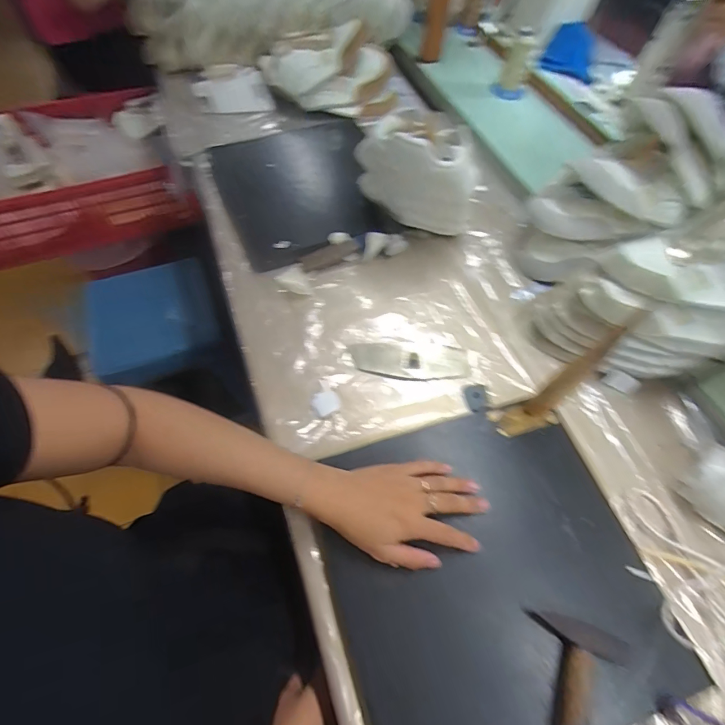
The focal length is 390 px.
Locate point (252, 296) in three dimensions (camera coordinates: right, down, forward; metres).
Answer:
(-0.162, -0.097, 0.571)

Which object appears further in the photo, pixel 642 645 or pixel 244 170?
pixel 244 170

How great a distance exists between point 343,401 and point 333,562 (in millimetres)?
182

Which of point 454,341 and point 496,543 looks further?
point 454,341

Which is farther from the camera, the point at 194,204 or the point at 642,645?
the point at 194,204

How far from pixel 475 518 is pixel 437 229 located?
0.434m

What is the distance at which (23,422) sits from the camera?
0.261m

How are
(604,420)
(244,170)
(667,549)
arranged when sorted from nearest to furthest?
(667,549), (604,420), (244,170)

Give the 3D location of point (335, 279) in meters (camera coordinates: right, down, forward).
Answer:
(-0.042, -0.126, 0.593)

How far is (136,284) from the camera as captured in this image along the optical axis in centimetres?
96.0

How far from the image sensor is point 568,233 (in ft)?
1.928

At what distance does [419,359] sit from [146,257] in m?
0.998

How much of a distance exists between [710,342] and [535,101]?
68.2 cm

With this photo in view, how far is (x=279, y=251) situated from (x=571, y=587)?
0.554 metres

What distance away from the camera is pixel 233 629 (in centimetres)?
38.2

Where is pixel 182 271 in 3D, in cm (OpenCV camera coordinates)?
(-43.3, -22.0, 93.5)

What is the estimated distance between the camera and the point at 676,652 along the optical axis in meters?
0.351

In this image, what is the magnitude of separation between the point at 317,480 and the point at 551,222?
0.503 meters

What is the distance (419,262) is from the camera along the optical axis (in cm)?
61.3

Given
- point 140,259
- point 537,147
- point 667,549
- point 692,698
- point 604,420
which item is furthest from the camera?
point 140,259

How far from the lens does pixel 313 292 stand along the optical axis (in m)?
0.577

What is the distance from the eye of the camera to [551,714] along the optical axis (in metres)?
0.330

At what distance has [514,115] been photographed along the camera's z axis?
87.2 cm
